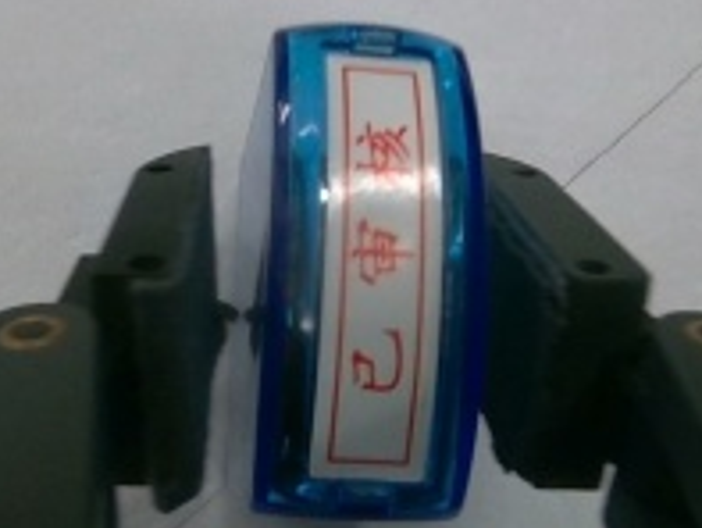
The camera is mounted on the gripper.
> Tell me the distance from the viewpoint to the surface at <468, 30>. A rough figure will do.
137 millimeters
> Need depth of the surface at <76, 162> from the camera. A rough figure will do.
121 millimeters
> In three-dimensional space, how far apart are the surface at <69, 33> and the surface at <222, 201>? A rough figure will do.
38 millimeters
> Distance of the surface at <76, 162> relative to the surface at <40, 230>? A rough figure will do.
12 millimeters
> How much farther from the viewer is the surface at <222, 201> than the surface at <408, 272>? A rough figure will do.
52 millimeters
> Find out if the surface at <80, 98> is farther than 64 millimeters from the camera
Yes
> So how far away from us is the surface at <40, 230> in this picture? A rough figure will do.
117 millimeters
